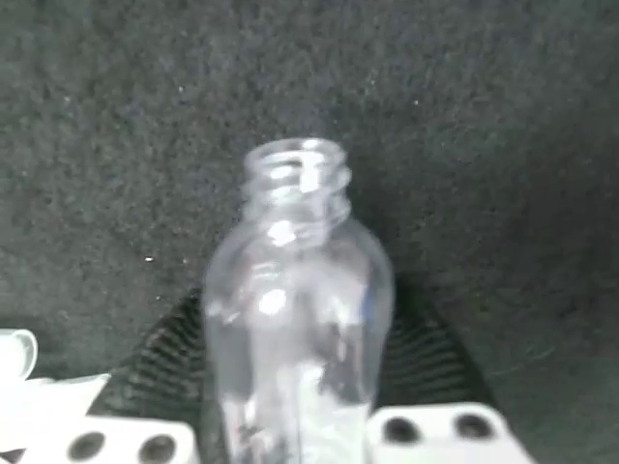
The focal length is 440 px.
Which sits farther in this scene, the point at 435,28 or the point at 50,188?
the point at 50,188

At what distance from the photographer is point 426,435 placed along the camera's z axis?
0.08m

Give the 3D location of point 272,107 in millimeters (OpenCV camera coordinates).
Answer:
(-7, -28, 103)

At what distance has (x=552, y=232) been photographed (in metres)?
0.11

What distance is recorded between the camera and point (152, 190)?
117mm

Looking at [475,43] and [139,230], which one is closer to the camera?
[475,43]

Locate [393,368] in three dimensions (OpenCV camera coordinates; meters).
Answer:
(0.019, 0.031, 0.095)

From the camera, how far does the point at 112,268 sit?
0.13m

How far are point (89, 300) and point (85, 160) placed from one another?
47mm

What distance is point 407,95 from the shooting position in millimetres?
99

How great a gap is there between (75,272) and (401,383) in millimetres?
100

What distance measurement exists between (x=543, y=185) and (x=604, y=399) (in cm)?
7.8

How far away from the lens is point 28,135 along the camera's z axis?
0.370 feet

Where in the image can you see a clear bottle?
(295, 280)

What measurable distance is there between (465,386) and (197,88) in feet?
0.28

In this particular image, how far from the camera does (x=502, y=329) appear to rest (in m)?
0.13

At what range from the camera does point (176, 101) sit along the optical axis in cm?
10.5
